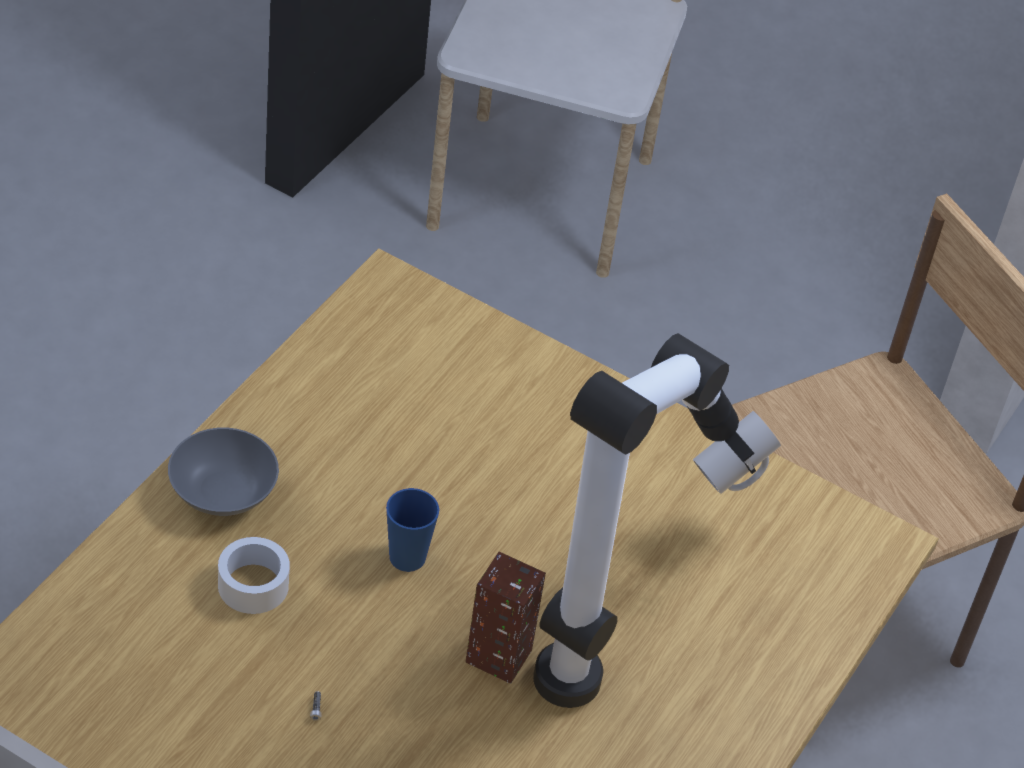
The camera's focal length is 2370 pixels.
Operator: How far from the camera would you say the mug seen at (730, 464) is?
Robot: 3.41 m
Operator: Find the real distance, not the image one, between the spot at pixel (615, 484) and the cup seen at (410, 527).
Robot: 0.56 m
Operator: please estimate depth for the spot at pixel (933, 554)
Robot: 4.01 m
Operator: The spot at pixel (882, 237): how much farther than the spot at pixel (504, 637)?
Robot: 1.94 m
